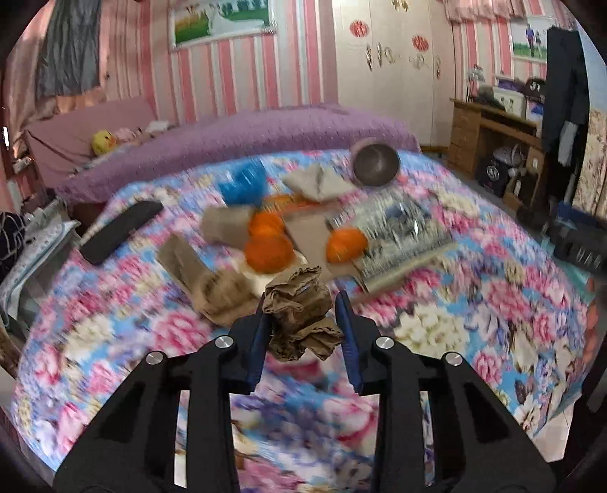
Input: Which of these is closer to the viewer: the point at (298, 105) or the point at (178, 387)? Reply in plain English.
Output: The point at (178, 387) is nearer.
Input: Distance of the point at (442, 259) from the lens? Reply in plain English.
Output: Maybe 0.21 metres.
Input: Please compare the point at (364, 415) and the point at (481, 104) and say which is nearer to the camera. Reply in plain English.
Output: The point at (364, 415) is closer to the camera.
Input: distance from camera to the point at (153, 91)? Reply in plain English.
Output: Depth: 2.05 metres.
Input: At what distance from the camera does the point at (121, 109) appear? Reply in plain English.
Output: About 1.56 metres.
